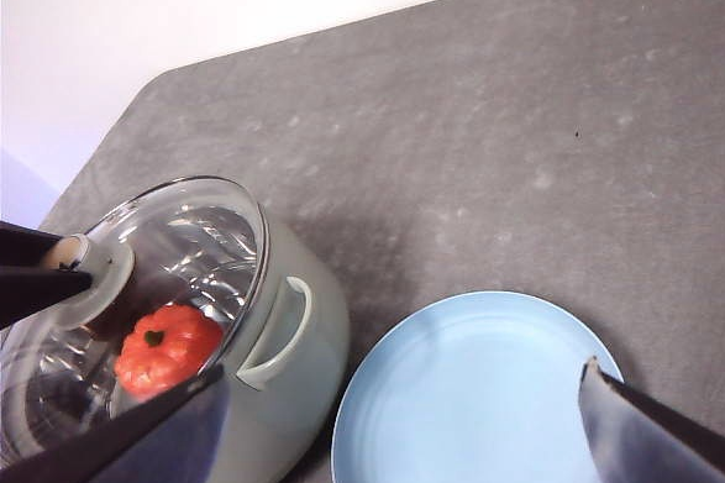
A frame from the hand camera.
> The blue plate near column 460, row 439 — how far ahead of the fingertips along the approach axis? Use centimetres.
19.6
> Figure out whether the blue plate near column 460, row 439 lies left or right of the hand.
right
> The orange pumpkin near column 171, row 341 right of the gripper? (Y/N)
N
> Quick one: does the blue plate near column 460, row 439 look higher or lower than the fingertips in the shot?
lower
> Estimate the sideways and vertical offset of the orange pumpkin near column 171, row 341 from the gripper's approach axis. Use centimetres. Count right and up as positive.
(-16.7, -12.0)
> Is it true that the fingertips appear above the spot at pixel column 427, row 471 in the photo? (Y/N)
Y
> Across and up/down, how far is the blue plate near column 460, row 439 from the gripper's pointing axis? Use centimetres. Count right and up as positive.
(3.8, -17.1)
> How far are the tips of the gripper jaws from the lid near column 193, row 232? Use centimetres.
38.8
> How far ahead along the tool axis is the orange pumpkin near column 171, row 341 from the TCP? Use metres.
0.241
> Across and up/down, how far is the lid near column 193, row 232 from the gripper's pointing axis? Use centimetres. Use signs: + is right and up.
(-17.8, -6.8)
